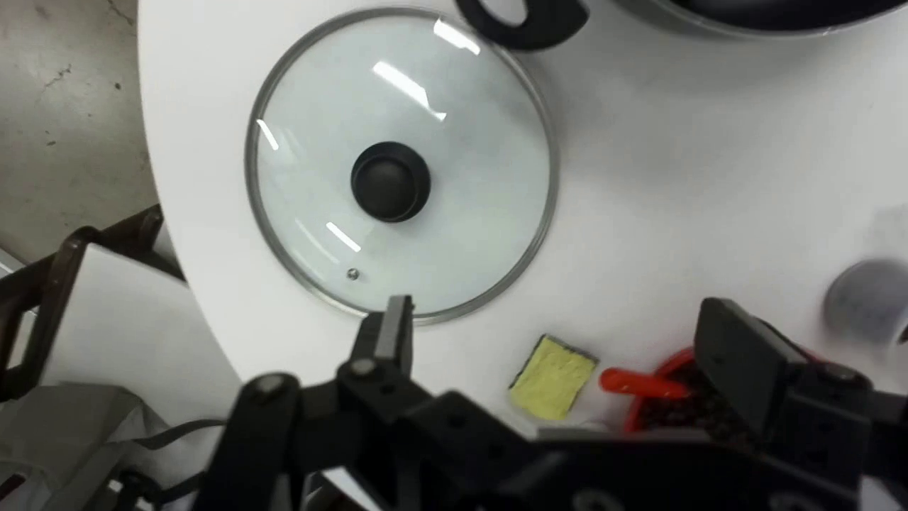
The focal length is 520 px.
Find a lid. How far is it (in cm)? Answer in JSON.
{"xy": [401, 172], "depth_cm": 36.6}
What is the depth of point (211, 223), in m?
0.449
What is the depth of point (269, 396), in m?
0.103
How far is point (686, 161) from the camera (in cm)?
38.9
